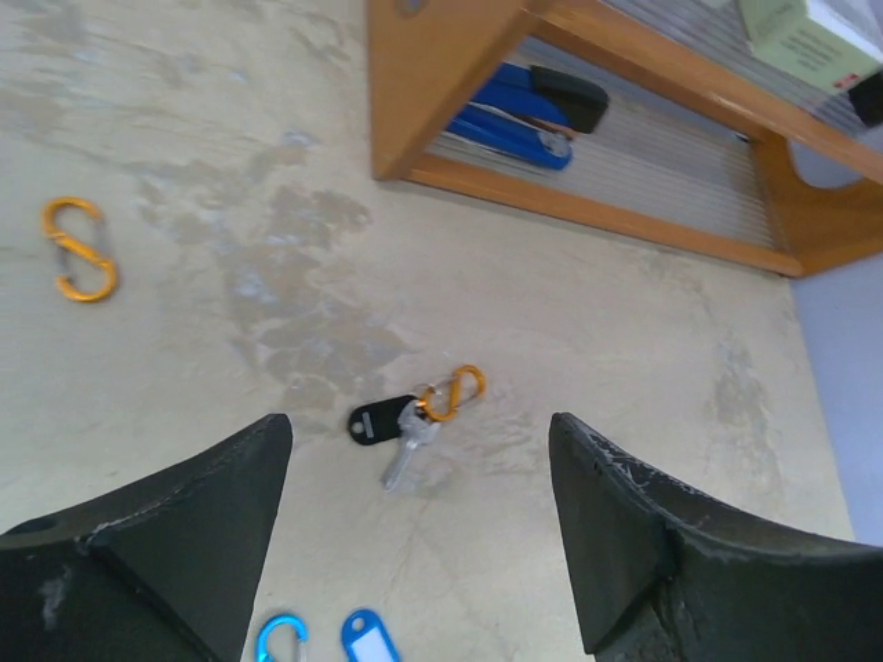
distance left right from fingers to the silver key near (418, 433) in inches?

0.3 in left

Distance between end-effector fingertips and the blue-tagged key near (366, 640)?
[A] 11.2 in [B] 29.2 in [C] 18.1 in [D] 6.9 in

[D] 6.9 in

Check: the blue carabiner near (286, 619) lies to the left of the end effector?
[A] Yes [B] No

[A] Yes

In the direction the gripper is pointing, how far off is the silver key near (418, 433)?
[A] 9.6 in [B] 5.7 in [C] 3.4 in [D] 2.0 in

[C] 3.4 in

